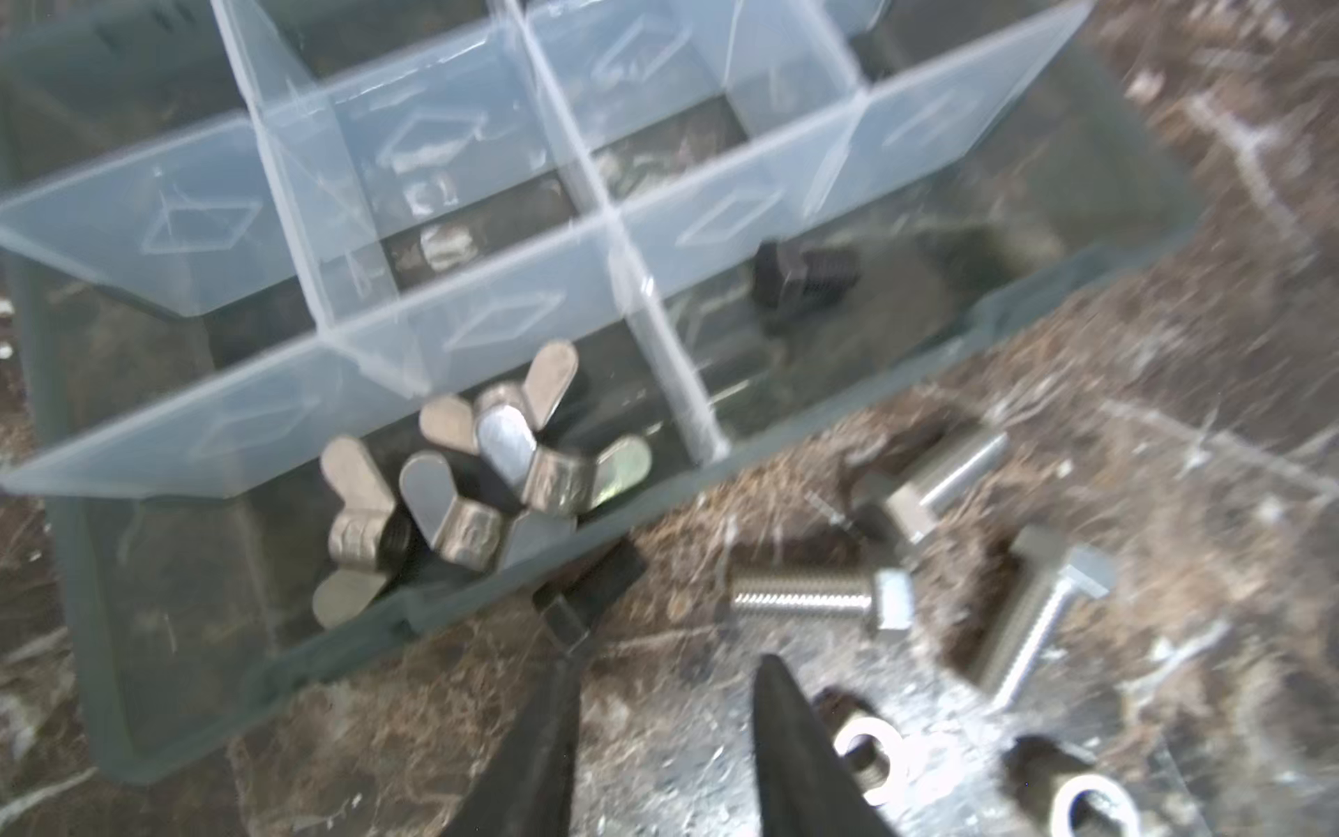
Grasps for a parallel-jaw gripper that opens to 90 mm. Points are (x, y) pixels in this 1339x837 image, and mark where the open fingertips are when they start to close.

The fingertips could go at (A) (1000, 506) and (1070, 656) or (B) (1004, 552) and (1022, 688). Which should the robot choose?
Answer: A

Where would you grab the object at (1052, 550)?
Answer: [[960, 580], [1066, 658]]

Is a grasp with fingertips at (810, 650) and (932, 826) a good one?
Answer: Yes

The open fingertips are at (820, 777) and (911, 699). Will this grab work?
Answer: Yes

